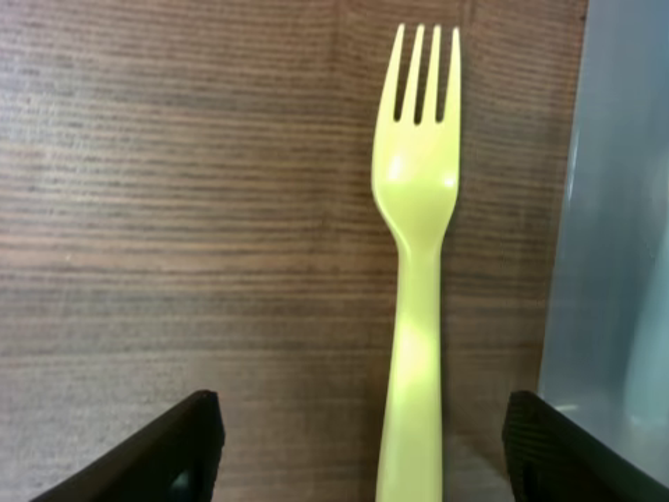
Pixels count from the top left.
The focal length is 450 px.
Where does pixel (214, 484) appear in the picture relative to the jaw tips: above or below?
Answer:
below
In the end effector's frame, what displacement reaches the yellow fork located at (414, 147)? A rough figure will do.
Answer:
right 1 cm, up 4 cm, forward 6 cm
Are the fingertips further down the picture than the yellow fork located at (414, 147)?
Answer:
yes
